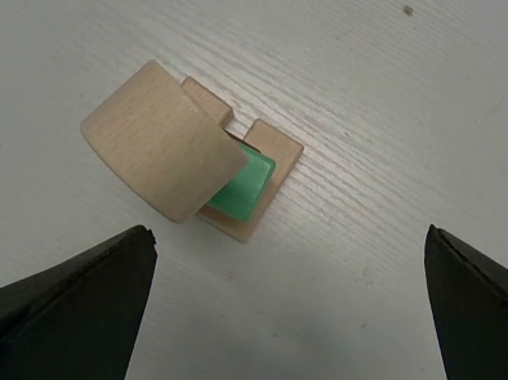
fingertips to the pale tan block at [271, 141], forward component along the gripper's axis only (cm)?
About 10.4 centimetres

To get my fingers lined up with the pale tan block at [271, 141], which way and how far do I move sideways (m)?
Left 0.015 metres

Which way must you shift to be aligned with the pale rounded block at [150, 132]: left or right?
Left

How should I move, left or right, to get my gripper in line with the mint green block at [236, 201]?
Left

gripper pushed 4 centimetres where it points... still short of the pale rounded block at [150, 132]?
No

